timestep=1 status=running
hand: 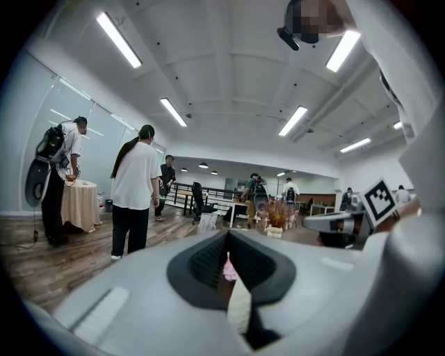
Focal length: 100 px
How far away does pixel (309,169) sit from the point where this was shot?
11.7 feet
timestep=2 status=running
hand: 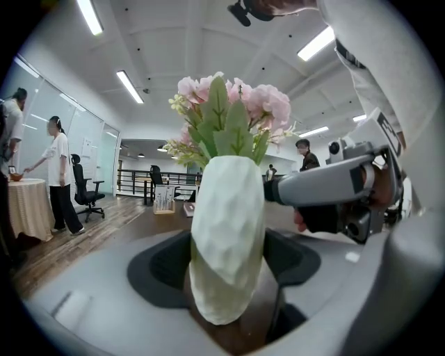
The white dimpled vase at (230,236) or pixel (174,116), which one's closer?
the white dimpled vase at (230,236)
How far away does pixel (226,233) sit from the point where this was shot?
0.3 feet
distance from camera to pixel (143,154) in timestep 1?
3.0 feet
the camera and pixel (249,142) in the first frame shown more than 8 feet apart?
yep
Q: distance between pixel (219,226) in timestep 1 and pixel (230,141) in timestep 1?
9.9 feet
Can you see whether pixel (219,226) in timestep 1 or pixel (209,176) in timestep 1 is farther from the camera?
pixel (209,176) in timestep 1
